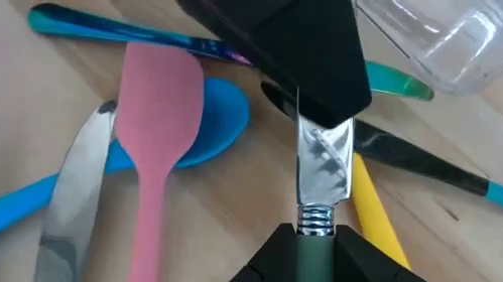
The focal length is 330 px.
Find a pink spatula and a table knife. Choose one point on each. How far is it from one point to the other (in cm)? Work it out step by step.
Pink spatula: pixel (160, 89), depth ~ 16.0 cm
Table knife: pixel (69, 221), depth ~ 14.0 cm
Offset across the image ~ 7.0 cm
Depth offset = 16.0 - 14.0 = 2.0 cm
Distance = sqrt(offset across the image**2 + depth offset**2) = sqrt(7.0**2 + 2.0**2) = 7.3 cm
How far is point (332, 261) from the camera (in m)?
0.098
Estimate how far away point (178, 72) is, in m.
0.165
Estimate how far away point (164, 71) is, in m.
0.163
